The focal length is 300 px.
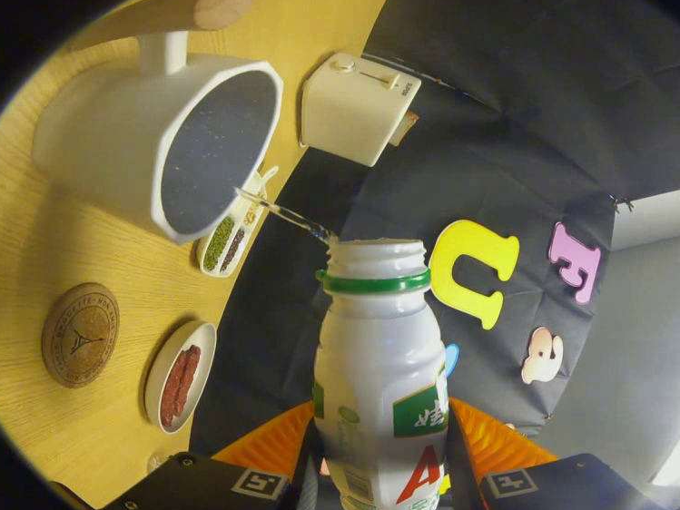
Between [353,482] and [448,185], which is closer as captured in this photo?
[353,482]

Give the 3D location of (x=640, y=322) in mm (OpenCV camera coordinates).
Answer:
(1877, 434, 1105)

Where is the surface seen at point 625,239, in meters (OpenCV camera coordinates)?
(1.923, -0.204, 1.346)

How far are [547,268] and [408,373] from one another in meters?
1.202

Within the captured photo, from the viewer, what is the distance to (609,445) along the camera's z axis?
2.663ft

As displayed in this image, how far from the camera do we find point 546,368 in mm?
897

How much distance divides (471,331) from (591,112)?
1.075 meters

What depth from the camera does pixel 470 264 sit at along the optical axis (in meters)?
0.915

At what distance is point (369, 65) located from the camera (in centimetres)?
46.5

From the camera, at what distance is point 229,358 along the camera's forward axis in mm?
730

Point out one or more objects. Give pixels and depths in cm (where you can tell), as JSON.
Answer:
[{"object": "wooden handle", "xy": [192, 5]}, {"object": "narrow divided dish", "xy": [226, 239], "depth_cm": 46.6}, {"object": "thin stream", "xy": [282, 212]}, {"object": "small round plate", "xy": [180, 377]}, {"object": "wooden table", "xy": [19, 246]}, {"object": "pale boxy appliance", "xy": [355, 105], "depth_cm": 46.7}]

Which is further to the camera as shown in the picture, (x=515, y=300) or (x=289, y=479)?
(x=515, y=300)

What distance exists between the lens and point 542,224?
1012 millimetres

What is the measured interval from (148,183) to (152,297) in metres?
0.326

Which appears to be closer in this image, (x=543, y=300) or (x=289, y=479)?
(x=289, y=479)

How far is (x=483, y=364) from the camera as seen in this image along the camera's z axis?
0.847 m

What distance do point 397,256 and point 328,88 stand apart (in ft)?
1.610

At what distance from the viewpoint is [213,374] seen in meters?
0.713
